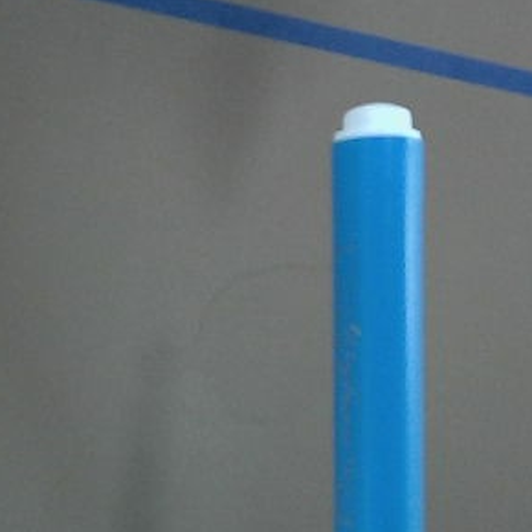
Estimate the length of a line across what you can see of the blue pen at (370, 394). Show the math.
Physical size ≈ 1.4 cm
Edge pixels: (334, 394), (422, 394)
Size in the image = 422 - 334 = 88 px
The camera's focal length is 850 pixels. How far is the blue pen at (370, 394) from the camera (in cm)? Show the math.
Depth = focal length × physical size / size in the image = 850 × 1.4 / 88 = 13.5 cm
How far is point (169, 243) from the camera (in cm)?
34.1
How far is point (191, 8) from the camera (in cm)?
32.2
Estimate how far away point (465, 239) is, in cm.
36.3
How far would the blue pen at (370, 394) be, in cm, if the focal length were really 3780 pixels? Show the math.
Depth = focal length × physical size / size in the image = 3780 × 1.4 / 88 = 60.1 cm
